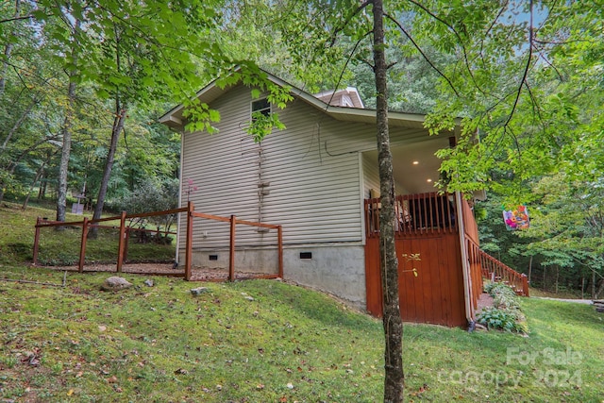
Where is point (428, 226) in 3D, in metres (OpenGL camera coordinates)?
(3.07, -0.62, -7.42)

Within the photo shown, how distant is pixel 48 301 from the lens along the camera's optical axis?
4.79 meters

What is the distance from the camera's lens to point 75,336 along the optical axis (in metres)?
3.41

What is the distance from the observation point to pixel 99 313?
459cm

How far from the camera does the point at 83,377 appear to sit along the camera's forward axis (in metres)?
2.73

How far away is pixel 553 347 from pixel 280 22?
786 cm

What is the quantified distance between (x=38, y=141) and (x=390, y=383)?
612 inches

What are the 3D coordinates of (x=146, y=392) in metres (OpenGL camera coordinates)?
(-1.41, -1.73, -2.77)

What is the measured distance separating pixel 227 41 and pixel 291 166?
4203 millimetres

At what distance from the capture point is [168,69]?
351cm

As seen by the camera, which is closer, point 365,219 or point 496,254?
point 365,219

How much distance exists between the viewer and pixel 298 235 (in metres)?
8.70

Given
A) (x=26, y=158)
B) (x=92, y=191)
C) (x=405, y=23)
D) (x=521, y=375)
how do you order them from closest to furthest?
(x=521, y=375), (x=405, y=23), (x=26, y=158), (x=92, y=191)

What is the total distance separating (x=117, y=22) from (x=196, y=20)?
6.90ft

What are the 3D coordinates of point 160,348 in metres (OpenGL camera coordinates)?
(-1.76, -1.84, -3.82)

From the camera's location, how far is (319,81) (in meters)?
5.67

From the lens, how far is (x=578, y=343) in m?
6.77

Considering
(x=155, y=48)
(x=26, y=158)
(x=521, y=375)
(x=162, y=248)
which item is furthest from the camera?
(x=26, y=158)

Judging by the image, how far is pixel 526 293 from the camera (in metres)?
14.8

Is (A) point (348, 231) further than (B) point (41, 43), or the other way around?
(B) point (41, 43)

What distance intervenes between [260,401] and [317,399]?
61 centimetres

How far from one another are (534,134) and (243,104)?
807 centimetres

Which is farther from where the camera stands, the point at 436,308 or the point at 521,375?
the point at 436,308
